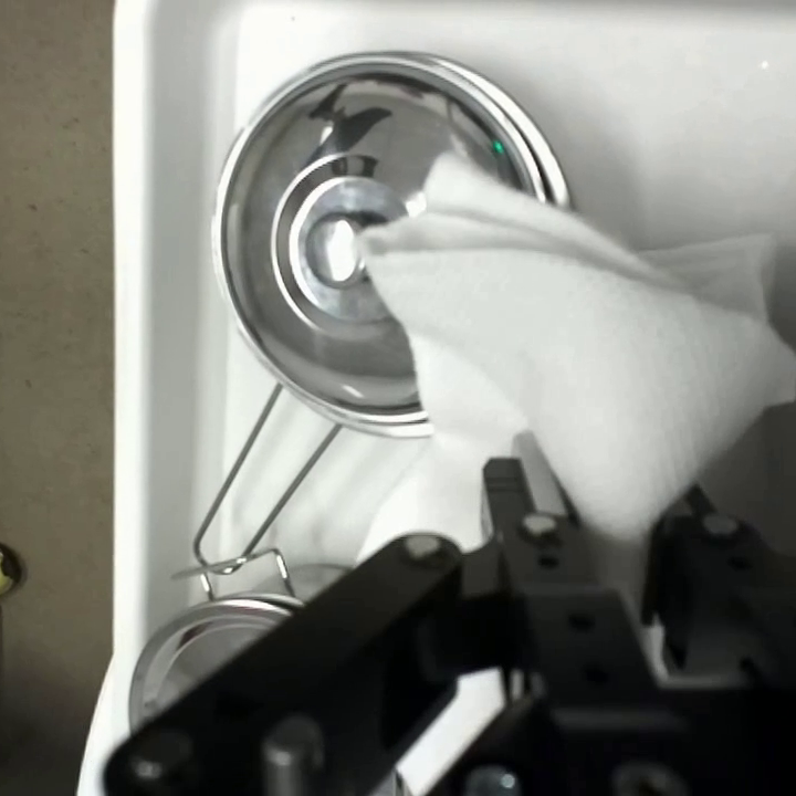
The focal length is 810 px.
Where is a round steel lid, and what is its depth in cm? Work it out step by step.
Pixel: (341, 145)
Endpoints: (277, 376), (464, 69)
Span in the image = √((464 − 277)² + (376 − 69)²) = 359 px
Real span ≈ 9.5 cm
Distance = focal length × real span ÷ span in the image = 810 × 9.5 ÷ 359 = 21.4 cm
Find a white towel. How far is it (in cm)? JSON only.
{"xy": [596, 346], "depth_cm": 14.4}
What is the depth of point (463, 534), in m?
0.169
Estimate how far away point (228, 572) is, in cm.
26.8
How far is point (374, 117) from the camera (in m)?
0.202
